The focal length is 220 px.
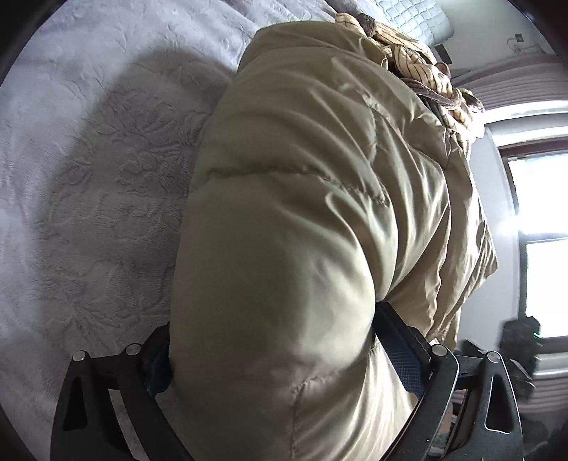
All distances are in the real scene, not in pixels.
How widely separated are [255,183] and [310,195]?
1.9 cm

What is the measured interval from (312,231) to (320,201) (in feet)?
0.034

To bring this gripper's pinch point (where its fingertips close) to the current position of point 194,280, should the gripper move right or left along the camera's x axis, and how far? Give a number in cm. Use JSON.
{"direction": "left", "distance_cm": 3.1}

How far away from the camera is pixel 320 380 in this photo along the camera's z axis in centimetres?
7.1

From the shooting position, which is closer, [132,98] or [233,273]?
[233,273]

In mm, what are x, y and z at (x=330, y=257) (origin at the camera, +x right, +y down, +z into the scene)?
(15, 5, 70)

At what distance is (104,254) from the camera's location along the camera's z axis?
89 millimetres

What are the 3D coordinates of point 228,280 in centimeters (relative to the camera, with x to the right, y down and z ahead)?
(-1.8, 1.2, 6.5)

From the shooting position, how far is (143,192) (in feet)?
0.347

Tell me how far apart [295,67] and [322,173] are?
5.5cm

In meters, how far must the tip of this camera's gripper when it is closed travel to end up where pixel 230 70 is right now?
0.201

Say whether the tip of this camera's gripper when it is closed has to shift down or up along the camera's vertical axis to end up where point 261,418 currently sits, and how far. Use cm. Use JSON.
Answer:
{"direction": "down", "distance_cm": 2.7}

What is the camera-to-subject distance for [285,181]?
6.9 cm

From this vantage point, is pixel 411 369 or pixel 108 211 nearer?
pixel 411 369

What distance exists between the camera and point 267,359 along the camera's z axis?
0.061 meters

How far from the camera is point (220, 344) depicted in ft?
0.202

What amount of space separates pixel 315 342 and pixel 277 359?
1.4 centimetres

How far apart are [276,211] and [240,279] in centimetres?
2.4

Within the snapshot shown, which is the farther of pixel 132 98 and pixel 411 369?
pixel 132 98

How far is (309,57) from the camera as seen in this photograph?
0.245ft

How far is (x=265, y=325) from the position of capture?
0.062m

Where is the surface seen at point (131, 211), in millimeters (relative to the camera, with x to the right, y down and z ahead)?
(-88, -17, 101)

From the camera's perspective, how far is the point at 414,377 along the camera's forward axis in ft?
0.203

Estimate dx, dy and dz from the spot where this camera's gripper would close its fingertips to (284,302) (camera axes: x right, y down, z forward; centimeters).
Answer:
(0.0, -1.7, -6.7)
